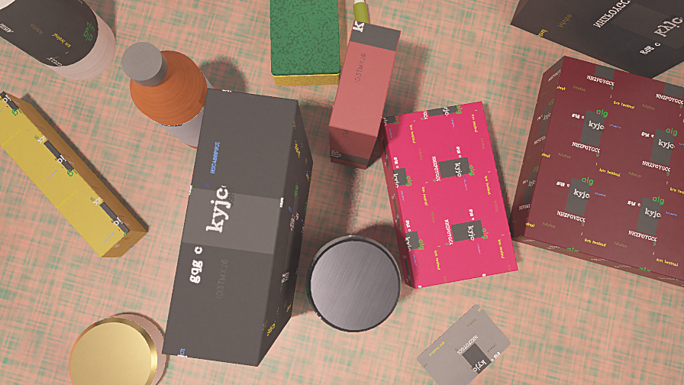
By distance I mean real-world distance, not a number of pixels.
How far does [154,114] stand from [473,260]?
0.309 m

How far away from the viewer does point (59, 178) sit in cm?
47.1

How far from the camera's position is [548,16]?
1.649 feet

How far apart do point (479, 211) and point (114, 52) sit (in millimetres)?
426

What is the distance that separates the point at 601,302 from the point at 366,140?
32.1 cm

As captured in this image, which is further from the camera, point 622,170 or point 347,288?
point 622,170

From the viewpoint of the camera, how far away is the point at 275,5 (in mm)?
503

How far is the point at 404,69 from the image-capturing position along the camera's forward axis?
536 mm

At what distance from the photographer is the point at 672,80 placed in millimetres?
539

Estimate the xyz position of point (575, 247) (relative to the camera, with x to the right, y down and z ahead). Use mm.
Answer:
(225, 53, 463)

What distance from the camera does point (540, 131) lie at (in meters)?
0.497

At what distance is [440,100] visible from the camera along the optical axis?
1.748 ft

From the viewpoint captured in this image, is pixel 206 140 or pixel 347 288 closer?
pixel 206 140

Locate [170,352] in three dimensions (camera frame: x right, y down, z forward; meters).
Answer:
(-0.102, 0.095, 0.287)

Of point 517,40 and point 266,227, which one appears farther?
point 517,40

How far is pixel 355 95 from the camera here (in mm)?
374

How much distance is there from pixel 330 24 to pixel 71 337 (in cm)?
42.0
